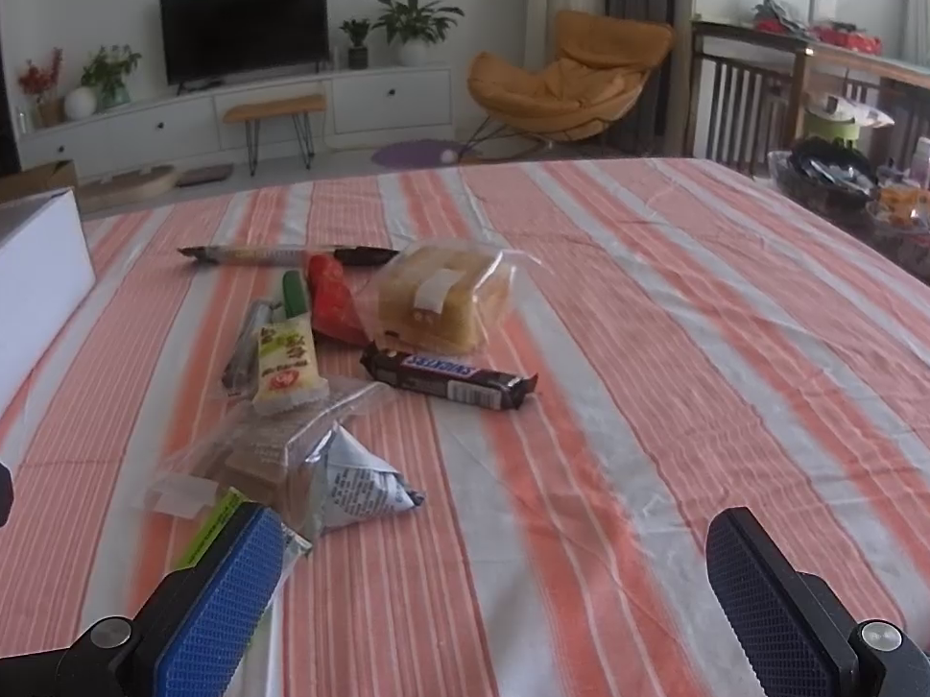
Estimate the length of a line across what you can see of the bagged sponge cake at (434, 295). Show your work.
Actual span ≈ 9.3 cm
Endpoints: (368, 286), (506, 305)
Span in the image = √((506 − 368)² + (305 − 286)²) = 139 px
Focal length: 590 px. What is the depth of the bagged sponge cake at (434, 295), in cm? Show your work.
Distance = focal length × actual span / span in the image = 590 × 9.3 / 139 = 39.5 cm
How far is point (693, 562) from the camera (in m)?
0.246
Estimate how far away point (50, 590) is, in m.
0.214
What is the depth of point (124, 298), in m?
0.464
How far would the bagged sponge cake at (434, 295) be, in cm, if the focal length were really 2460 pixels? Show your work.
Distance = focal length × actual span / span in the image = 2460 × 9.3 / 139 = 164.6 cm
